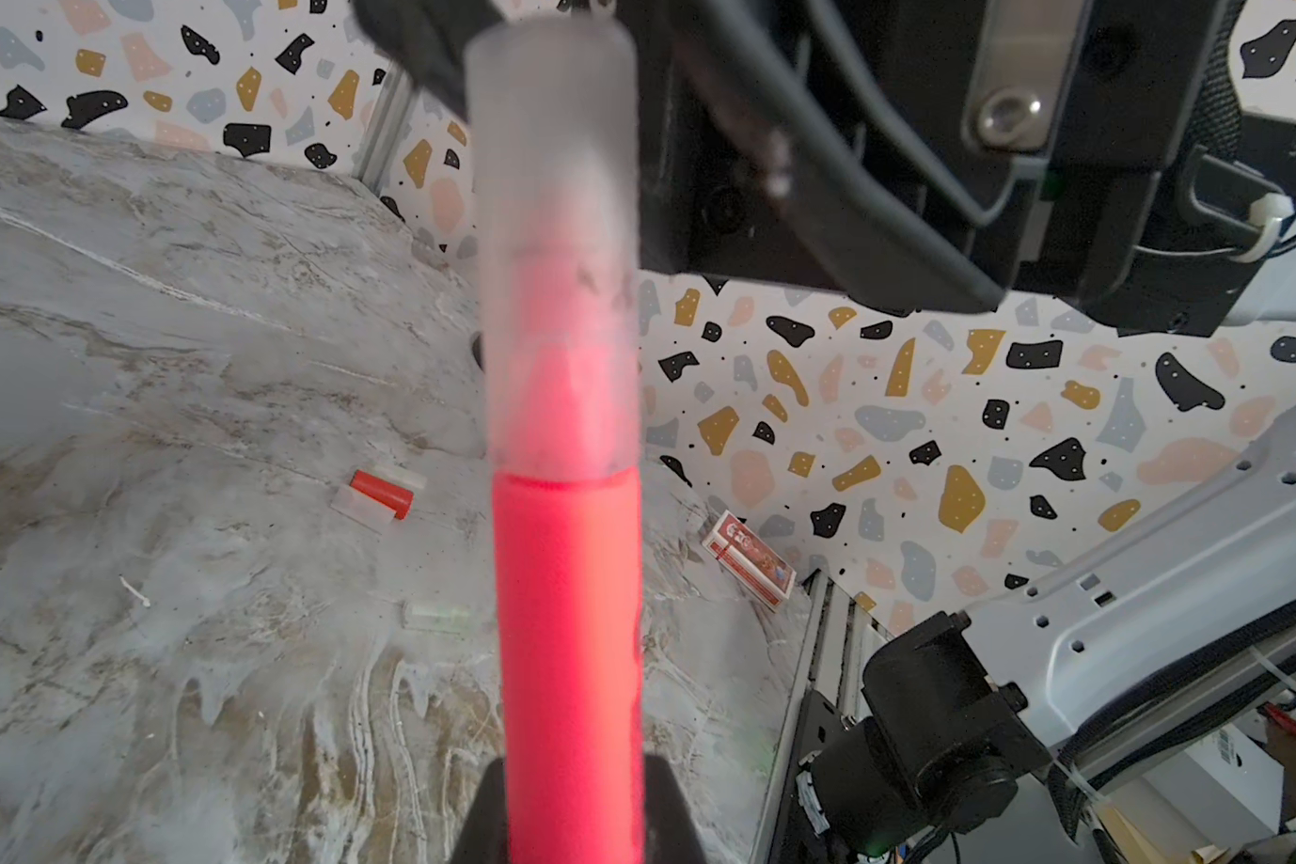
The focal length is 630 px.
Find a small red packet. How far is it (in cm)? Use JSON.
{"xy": [740, 549], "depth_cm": 59.8}
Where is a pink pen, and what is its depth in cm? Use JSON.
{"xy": [590, 601], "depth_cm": 6.1}
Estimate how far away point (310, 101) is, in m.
0.713
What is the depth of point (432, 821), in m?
0.283
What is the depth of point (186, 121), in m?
0.623
